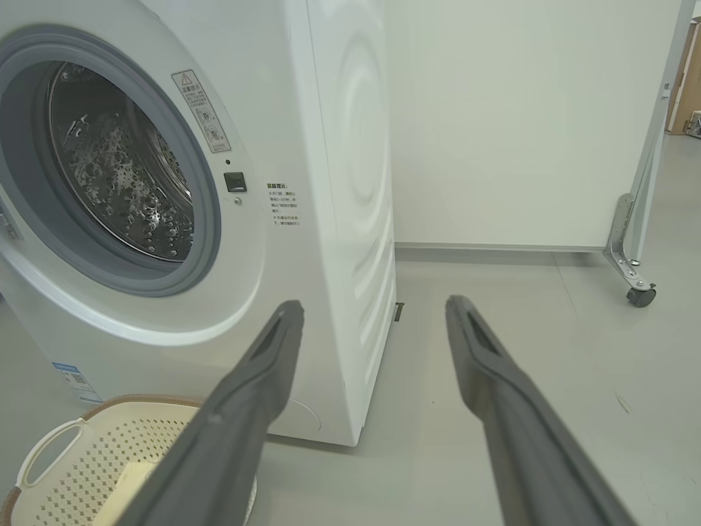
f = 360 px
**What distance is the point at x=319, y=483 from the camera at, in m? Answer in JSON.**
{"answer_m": 0.583}

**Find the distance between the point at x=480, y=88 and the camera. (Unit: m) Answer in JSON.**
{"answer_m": 0.841}

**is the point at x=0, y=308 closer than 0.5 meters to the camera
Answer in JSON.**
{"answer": false}

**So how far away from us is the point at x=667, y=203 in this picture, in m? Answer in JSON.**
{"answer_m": 1.331}

